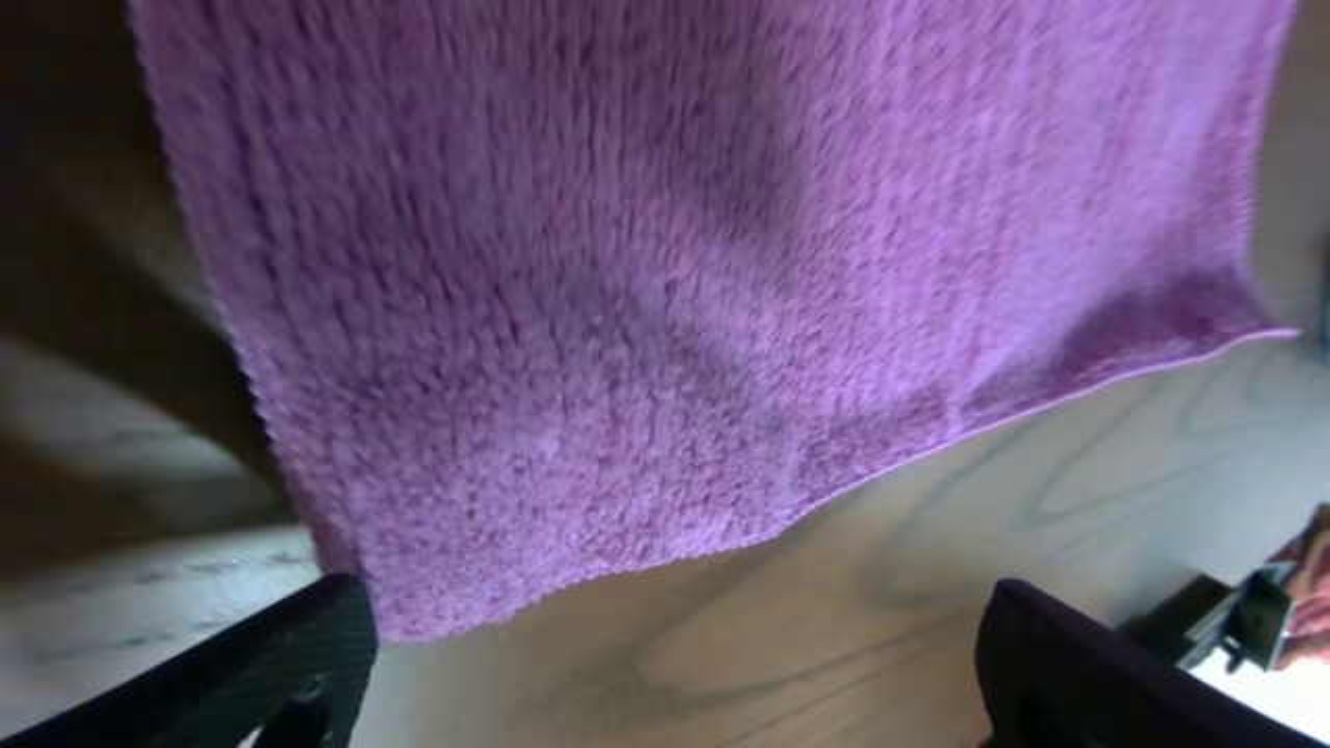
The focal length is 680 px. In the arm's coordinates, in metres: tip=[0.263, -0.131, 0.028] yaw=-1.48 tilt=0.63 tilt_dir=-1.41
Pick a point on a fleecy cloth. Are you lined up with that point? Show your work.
Fleecy cloth: at (653, 256)
Going straight down, the gripper lands at: (572, 520)
Error right in the image ≈ 0.024 m
Error up in the image ≈ 0.040 m
Image right, in the arm's axes = (cos(yaw), sin(yaw)) = (cos(-1.48), sin(-1.48)) = (0.091, -0.996)
Image up, in the arm's axes = (-sin(yaw), cos(yaw)) = (0.996, 0.091)
Move = error right × image right + error up × image up = 0.024 × (0.091, -0.996) + 0.040 × (0.996, 0.091) = (0.042, -0.020) m
Goal = tip + move = (0.263, -0.131) + (0.042, -0.020) = (0.305, -0.151) m
Length of the move = √(0.042² + (-0.020)²) = 0.047 m
Lined up (within 0.02 m)? 0.047 ≥ 0.02, so no
